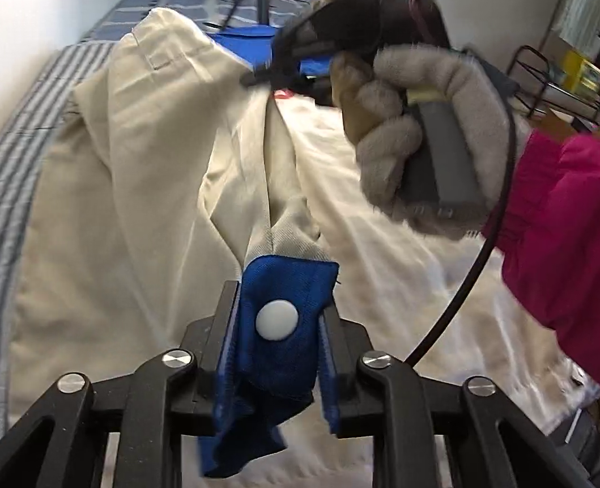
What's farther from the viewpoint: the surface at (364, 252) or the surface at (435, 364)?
the surface at (364, 252)

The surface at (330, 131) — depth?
17.3 inches

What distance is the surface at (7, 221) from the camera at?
10.2 inches

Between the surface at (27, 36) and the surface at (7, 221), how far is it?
13.8 inches

